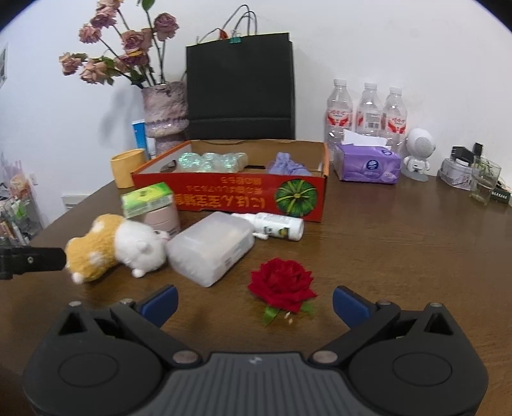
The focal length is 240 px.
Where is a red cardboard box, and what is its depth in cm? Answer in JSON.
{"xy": [223, 195], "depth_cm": 35.3}
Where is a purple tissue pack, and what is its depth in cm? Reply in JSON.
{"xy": [368, 163], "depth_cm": 44.4}
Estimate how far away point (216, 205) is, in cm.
36.8
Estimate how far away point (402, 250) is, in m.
0.277
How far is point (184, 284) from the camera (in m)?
0.247
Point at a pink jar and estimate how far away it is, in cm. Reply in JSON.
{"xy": [163, 219], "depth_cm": 30.0}
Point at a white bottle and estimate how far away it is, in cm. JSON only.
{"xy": [275, 226], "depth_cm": 29.9}
